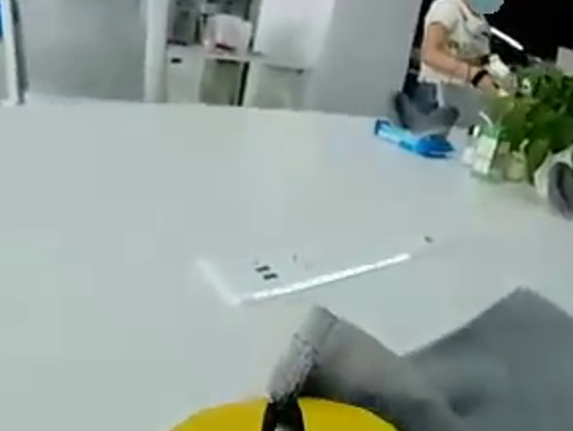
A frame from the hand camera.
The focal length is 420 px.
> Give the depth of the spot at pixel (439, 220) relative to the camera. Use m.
About 0.483 m.
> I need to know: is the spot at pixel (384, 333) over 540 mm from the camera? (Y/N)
N.
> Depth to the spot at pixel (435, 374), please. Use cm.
About 22.6 cm.
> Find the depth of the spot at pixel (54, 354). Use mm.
About 185 mm.
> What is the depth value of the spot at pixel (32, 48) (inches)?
About 32.7 in.
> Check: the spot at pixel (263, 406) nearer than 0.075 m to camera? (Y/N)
N.
